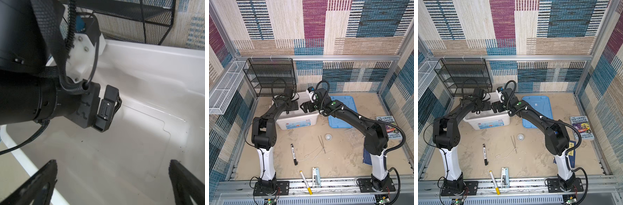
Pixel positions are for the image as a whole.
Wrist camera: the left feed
If you measured from the camera, would the point at (155, 173) or the point at (169, 23) be closer? Reply in plain English. The point at (155, 173) is closer.
What's the camera's distance to the point at (18, 20)? Reply in plain English. Looks like 3.5 inches.
Find the depth of the point at (105, 160). Reply in plain English. Around 11.9 inches.
camera to the point at (119, 145) distance pls
Reply in plain English. Somewhere near 11.9 inches.
